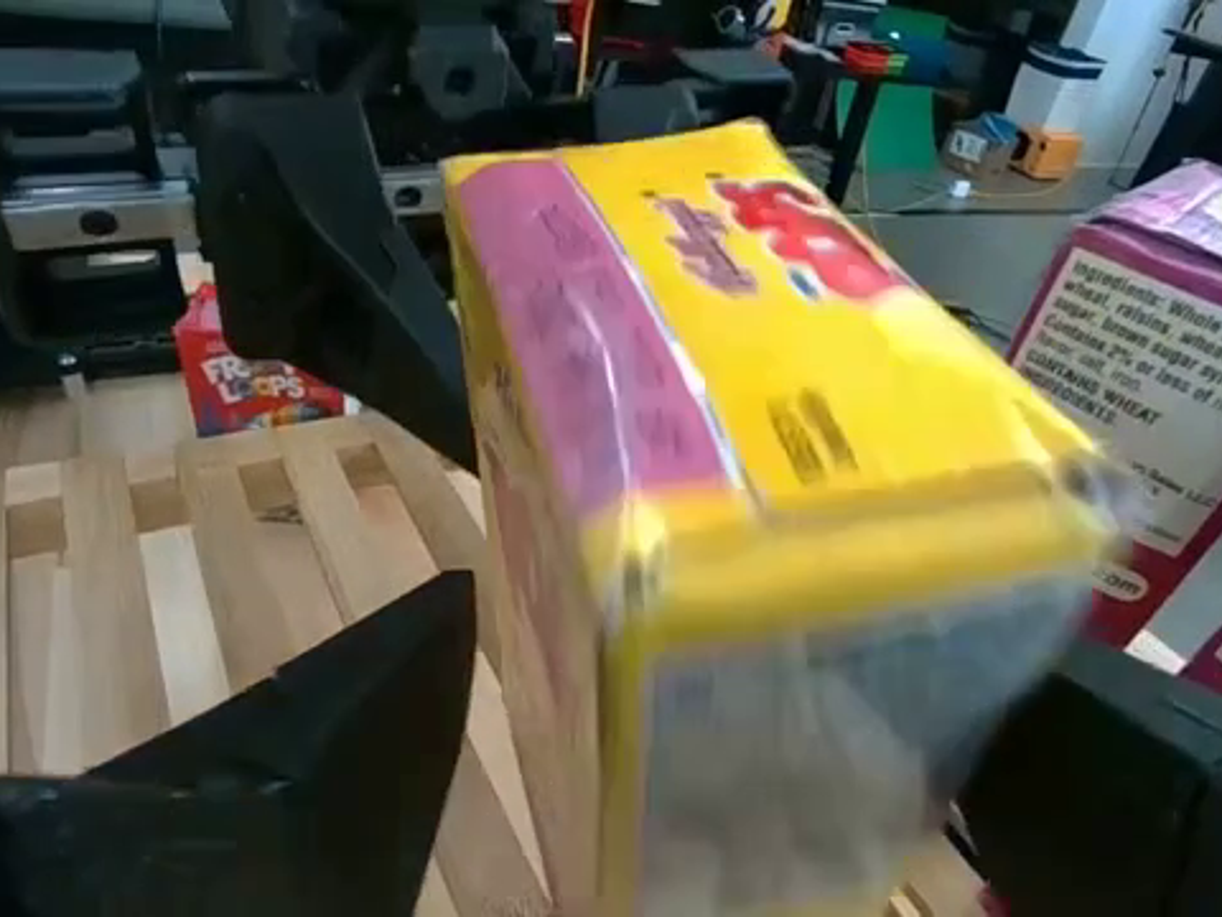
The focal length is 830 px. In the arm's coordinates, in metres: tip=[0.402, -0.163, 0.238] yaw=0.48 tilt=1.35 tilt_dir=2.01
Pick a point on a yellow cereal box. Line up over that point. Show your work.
Yellow cereal box: at (798, 505)
Where the gripper would land: (701, 601)
Gap right in the image ~ -0.005 m, ignoring height (the point only appears right of the landing spot because of the viewpoint)
Gap up in the image ~ -0.033 m, ignoring height (the point only appears above the landing spot because of the viewpoint)
Image right, in the arm's axes = (cos(yaw), sin(yaw)) = (cos(0.48), sin(0.48)) = (0.887, 0.462)
Image up, in the arm's axes = (-sin(yaw), cos(yaw)) = (-0.462, 0.887)
Move = gap right * image right + gap up * image up = -0.005 * (0.887, 0.462) + (-0.033) * (-0.462, 0.887) = (0.011, -0.032) m
Goal = tip + move = (0.402, -0.163) + (0.011, -0.032) = (0.413, -0.195) m
Distance to move = sqrt(0.011**2 + (-0.032)**2) = 0.034 m
Lined up before the move (within 0.02 m)? 0.034 >= 0.02, so no
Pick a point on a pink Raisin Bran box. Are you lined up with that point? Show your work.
Pink Raisin Bran box: at (1200, 334)
Where the gripper would land: (701, 601)
Gap right in the image ~ 0.067 m
Gap up in the image ~ 0.028 m
Image right, in the arm's axes = (cos(yaw), sin(yaw)) = (cos(0.48), sin(0.48)) = (0.887, 0.462)
Image up, in the arm's axes = (-sin(yaw), cos(yaw)) = (-0.462, 0.887)
Move = gap right * image right + gap up * image up = 0.067 * (0.887, 0.462) + 0.028 * (-0.462, 0.887) = (0.046, 0.056) m
Goal = tip + move = (0.402, -0.163) + (0.046, 0.056) = (0.448, -0.107) m
Distance to move = sqrt(0.046**2 + 0.056**2) = 0.072 m
Lined up (within 0.02 m)? 0.072 >= 0.02, so no
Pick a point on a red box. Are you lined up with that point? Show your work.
Red box: at (250, 393)
Where the gripper would land: (701, 601)
Gap right in the image ~ -0.169 m
Gap up in the image ~ 0.269 m
Image right, in the arm's axes = (cos(yaw), sin(yaw)) = (cos(0.48), sin(0.48)) = (0.887, 0.462)
Image up, in the arm's axes = (-sin(yaw), cos(yaw)) = (-0.462, 0.887)
Move = gap right * image right + gap up * image up = -0.169 * (0.887, 0.462) + 0.269 * (-0.462, 0.887) = (-0.274, 0.161) m
Goal = tip + move = (0.402, -0.163) + (-0.274, 0.161) = (0.128, -0.002) m
Distance to move = sqrt((-0.274)**2 + 0.161**2) = 0.318 m
Lined up (within 0.02 m)? 0.318 >= 0.02, so no
